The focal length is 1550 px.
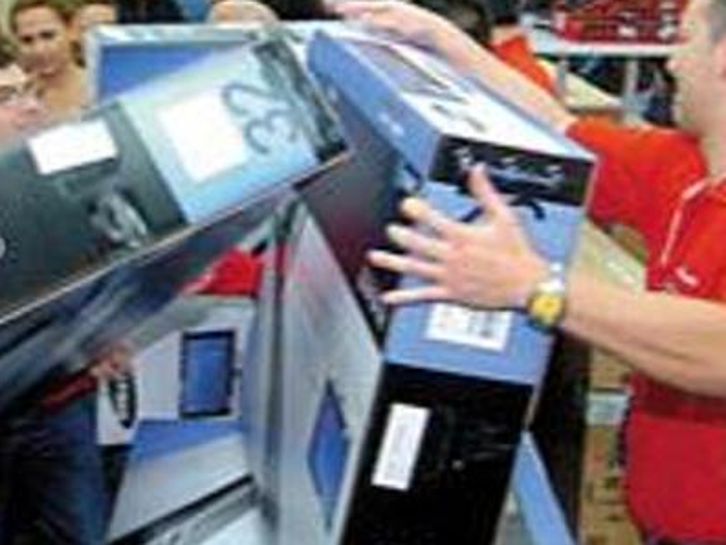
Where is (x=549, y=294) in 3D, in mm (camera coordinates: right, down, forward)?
(195, 23, 1647)

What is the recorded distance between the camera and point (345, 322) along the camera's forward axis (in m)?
1.88

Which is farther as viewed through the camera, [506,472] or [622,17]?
[622,17]

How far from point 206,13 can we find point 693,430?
3.94 metres

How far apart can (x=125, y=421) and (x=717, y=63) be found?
1.64m

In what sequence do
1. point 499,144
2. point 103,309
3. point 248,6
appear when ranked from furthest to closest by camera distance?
1. point 248,6
2. point 103,309
3. point 499,144

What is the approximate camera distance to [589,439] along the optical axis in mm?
4179

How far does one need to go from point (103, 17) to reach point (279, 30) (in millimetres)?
2529

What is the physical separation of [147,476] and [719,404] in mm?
1052

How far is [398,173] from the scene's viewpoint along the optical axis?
1716 mm

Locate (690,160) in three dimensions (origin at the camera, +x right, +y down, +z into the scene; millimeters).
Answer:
(559, -192, 2699)

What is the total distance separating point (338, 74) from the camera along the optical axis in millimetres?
2050

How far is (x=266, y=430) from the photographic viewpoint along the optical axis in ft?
8.14

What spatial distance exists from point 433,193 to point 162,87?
355 millimetres

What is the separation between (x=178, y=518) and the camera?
2.63 meters

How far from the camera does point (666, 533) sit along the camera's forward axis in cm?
240

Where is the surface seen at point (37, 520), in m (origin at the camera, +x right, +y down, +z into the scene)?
(-0.69, 0.53, 3.27)

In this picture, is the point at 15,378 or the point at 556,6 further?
the point at 556,6

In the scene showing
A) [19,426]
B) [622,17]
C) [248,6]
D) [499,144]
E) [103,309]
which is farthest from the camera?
[622,17]

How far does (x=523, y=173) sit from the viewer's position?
1.56 m

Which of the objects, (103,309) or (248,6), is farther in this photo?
(248,6)

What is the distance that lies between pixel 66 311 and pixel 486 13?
8.73 feet

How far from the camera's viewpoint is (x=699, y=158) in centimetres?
268
